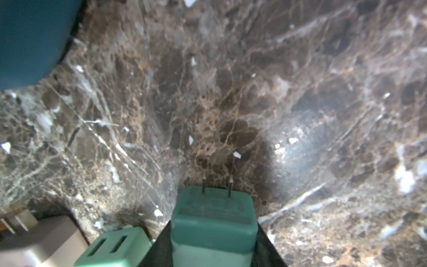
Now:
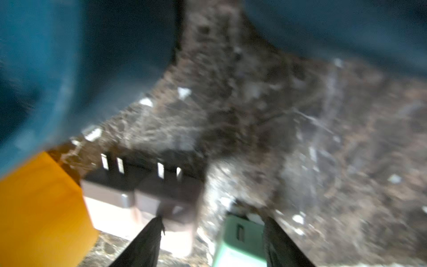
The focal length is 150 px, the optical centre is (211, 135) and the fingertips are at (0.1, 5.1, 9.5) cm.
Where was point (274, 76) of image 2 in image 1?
[50, 101]
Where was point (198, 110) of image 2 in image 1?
[25, 155]
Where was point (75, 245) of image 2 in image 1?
out of view
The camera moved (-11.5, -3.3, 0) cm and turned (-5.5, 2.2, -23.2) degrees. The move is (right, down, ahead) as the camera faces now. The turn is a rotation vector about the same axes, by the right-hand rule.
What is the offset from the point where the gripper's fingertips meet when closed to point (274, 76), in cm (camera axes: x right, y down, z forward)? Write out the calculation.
Same point in image 1: (50, 101)
Lens distortion: small
With the camera's turn undone = (50, 101) rotated by (5.5, -2.2, 23.2) degrees = (61, 16)
Disparity in x = 61 - 274 = -213 px
Pixels from centre = 61 - 211 = -150 px
Depth = (focal length × move right - pixels from centre × move ahead) / disparity = (150 × (-11.5) - (-150) × 0) / (-213) = (-1725 - 0) / (-213) = -1725 / (-213) = 8.1 cm
Right of the camera ≈ 3.4 cm
Down from the camera ≈ -3.0 cm
Offset = (right, down, depth) - fingertips = (3.4, -3.0, 8.1) - (0.1, 5.1, 9.5) = (3.3, -8.1, -1.4) cm
Between the fingers? no
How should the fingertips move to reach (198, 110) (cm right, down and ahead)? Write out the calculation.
Same point in image 1: (25, 155)
Lens distortion: small
With the camera's turn undone = (25, 155) rotated by (5.5, -2.2, 23.2) degrees = (17, 61)
Disparity in x = 17 - 198 = -181 px
Pixels from centre = 17 - 211 = -194 px
Depth = (focal length × move right - pixels from centre × move ahead) / disparity = (150 × (-11.5) - (-194) × 0) / (-181) = (-1725 - 0) / (-181) = -1725 / (-181) = 9.5 cm
Right of the camera = (x - centre x) × depth / focal length = (198 - 211) × 9.5 / 150 = -0.8 cm
Down from the camera = (y - centre y) × depth / focal length = (110 - 135) × 9.5 / 150 = -1.6 cm
Offset = (right, down, depth) - fingertips = (-0.8, -1.6, 9.5) - (0.1, 5.1, 9.5) = (-0.9, -6.7, 0.0) cm
Between the fingers? no
